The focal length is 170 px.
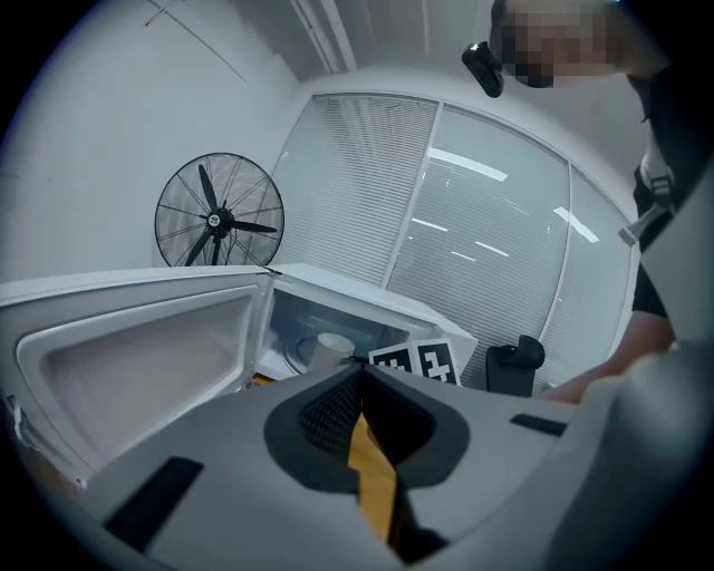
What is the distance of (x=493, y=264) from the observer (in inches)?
31.73

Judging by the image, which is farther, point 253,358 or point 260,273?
point 253,358

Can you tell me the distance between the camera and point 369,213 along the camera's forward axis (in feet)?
3.16

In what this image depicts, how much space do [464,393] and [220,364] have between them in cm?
32.1

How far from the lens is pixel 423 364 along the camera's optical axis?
0.16 m

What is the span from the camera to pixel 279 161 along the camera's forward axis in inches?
43.09

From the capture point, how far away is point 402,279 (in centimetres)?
92.9

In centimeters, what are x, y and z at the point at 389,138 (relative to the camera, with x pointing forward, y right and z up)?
(90.3, 20.4, 96.9)

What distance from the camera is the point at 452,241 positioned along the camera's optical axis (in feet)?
2.81

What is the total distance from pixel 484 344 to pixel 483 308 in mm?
219

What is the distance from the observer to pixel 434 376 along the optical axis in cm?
15.7

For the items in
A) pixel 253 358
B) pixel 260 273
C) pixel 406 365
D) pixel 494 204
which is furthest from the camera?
pixel 494 204

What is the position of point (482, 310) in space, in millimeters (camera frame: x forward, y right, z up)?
(832, 704, -149)

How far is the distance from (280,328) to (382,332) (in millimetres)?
310

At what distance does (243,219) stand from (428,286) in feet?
3.76

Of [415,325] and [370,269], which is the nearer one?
[415,325]

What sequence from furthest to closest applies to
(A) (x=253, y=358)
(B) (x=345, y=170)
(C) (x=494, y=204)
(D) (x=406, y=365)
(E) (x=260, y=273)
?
(B) (x=345, y=170), (C) (x=494, y=204), (A) (x=253, y=358), (E) (x=260, y=273), (D) (x=406, y=365)

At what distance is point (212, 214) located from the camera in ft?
2.28

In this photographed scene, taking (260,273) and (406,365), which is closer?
(406,365)

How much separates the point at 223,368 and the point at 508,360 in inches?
43.86

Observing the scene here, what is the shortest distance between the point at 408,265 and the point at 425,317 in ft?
2.08

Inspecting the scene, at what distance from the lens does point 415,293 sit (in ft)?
3.00

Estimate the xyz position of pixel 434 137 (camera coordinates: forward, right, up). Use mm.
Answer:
(829, 487, 952)
